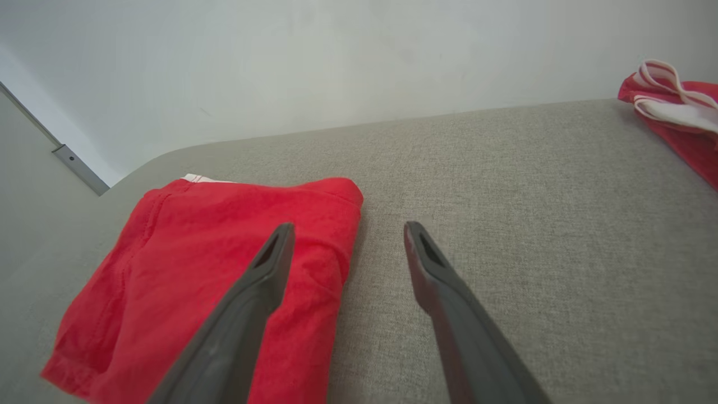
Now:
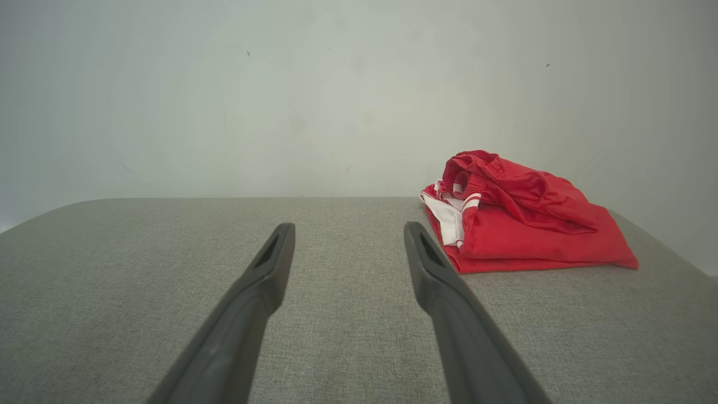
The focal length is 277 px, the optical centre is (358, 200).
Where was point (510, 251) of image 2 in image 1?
out of view
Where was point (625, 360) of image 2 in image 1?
out of view
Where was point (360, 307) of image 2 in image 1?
[620, 381]
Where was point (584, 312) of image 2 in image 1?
out of view
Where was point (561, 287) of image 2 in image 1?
out of view
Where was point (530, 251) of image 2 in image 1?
out of view
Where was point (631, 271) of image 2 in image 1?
out of view
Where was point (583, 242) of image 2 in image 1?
out of view
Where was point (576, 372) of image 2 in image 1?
out of view
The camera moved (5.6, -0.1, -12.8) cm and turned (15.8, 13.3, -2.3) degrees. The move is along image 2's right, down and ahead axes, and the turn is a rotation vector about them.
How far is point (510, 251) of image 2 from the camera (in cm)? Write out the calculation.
In image 1: out of view, so can't triangulate
Depth ≈ 24.1 cm
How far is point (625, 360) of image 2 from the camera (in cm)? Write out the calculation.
In image 1: out of view, so can't triangulate
Depth ≈ 17.6 cm
